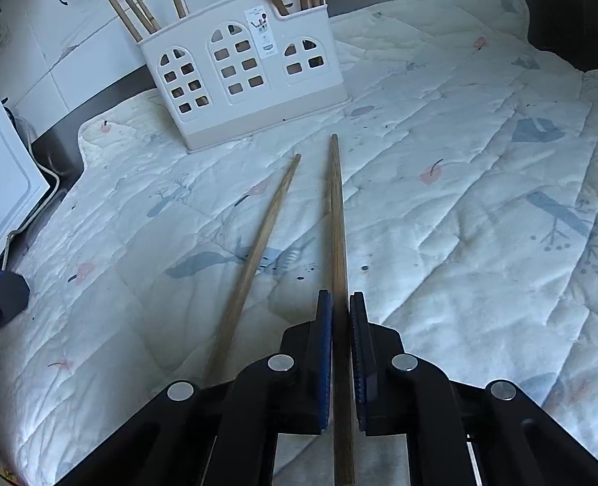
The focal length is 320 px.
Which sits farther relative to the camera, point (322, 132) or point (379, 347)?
point (322, 132)

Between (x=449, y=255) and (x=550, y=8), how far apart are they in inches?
19.42

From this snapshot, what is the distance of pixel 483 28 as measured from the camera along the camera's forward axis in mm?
325

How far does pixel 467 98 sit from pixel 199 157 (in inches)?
10.83

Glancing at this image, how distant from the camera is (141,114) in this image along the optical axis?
0.465m

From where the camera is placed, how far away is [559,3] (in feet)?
0.869

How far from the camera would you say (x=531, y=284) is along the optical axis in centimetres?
11.3

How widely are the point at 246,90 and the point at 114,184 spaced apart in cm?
22.5

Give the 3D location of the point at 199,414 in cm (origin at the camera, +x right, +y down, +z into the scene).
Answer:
(-2.6, 4.2, 6.9)

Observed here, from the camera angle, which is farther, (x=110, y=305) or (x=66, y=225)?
(x=66, y=225)

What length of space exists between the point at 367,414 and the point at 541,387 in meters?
0.074

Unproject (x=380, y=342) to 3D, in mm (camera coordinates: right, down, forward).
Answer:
(24, 31, 92)

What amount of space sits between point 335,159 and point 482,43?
33.5 centimetres

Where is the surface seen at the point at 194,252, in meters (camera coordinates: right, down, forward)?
(-0.071, 0.007, 0.210)

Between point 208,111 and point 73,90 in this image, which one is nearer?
point 208,111

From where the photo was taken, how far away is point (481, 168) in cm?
17.4

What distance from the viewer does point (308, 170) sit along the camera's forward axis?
9.28 inches

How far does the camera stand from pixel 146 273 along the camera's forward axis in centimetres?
21.4

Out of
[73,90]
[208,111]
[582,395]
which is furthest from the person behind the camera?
[73,90]

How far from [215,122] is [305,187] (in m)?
0.163

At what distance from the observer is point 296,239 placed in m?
0.186

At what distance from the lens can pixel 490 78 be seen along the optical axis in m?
0.263

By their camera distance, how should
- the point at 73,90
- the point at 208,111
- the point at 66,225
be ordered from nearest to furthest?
1. the point at 208,111
2. the point at 66,225
3. the point at 73,90
